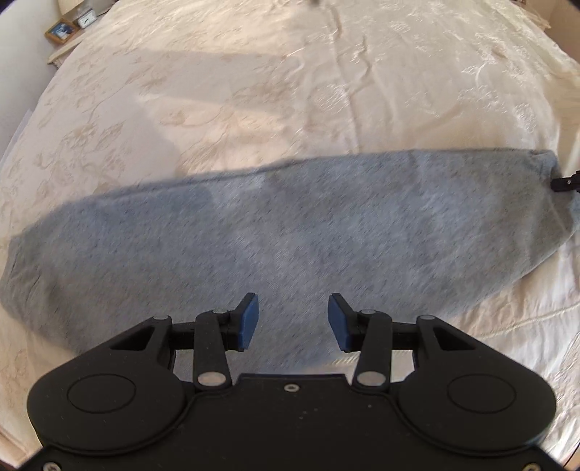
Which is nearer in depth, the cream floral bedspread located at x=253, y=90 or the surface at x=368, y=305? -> the surface at x=368, y=305
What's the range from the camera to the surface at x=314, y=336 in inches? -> 9.0 inches
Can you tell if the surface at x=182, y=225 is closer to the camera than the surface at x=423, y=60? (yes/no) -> yes
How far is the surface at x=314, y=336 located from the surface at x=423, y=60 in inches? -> 18.1 inches
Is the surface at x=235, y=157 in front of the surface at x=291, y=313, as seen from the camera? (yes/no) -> no
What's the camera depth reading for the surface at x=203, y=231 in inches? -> 10.4 inches
